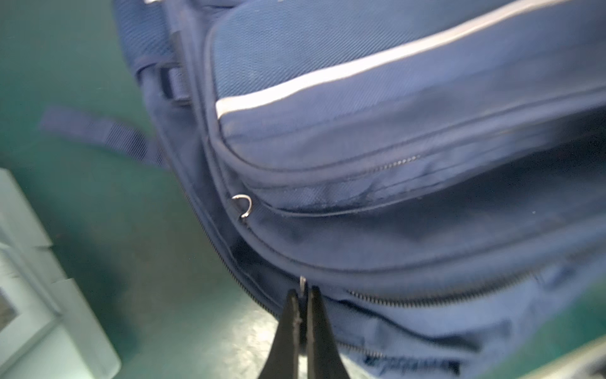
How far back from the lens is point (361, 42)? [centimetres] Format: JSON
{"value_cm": 10.0}
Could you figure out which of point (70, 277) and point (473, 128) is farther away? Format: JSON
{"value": "point (70, 277)"}
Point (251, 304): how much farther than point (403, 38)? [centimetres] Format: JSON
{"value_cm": 8.5}
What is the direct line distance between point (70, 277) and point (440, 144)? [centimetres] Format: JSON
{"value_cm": 27.8}
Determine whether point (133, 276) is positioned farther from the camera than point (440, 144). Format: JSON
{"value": true}
